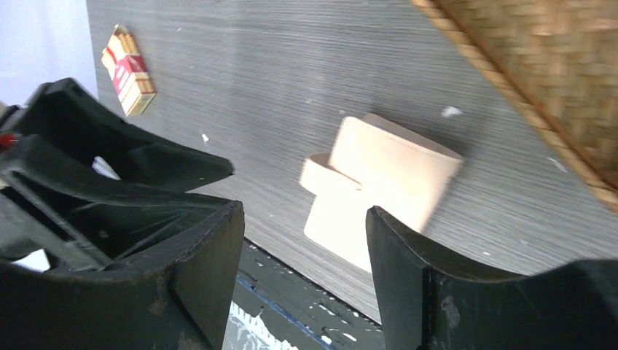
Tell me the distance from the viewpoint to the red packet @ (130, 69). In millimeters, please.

415 millimeters.

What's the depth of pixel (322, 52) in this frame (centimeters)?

25.1 centimeters.

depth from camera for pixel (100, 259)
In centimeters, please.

17.6 centimeters.

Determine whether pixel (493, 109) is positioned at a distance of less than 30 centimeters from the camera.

Yes.

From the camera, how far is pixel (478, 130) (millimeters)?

195 millimeters.

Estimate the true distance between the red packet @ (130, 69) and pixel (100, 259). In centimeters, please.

32.7 centimeters.

